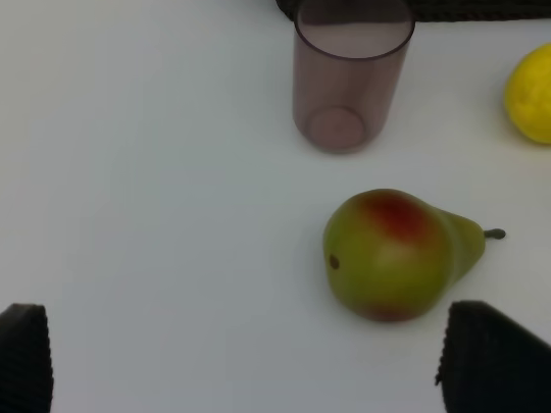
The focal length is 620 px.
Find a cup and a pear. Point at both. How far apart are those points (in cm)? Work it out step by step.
Cup: at (355, 26), depth: about 34.4 cm
Pear: at (396, 250), depth: about 27.6 cm
Difference in the image plane: about 11.5 cm
Depth difference = 34.4 - 27.6 = 6.8 cm
Straight-line distance = sqrt(difference in the image plane^2 + depth difference^2) = sqrt(11.5^2 + 6.8^2) = 13.4 cm
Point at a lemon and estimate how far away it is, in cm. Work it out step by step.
Position in the image: (528, 94)
Opposite edges: (528, 55), (528, 136)
Size in pixels = 136 - 55 = 81 px
Actual size: about 4.6 cm
Depth = focal length * actual size / size in pixels = 620 * 4.6 / 81 = 35.2 cm
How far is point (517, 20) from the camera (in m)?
0.426
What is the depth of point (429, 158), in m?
0.369
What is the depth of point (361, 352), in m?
0.307
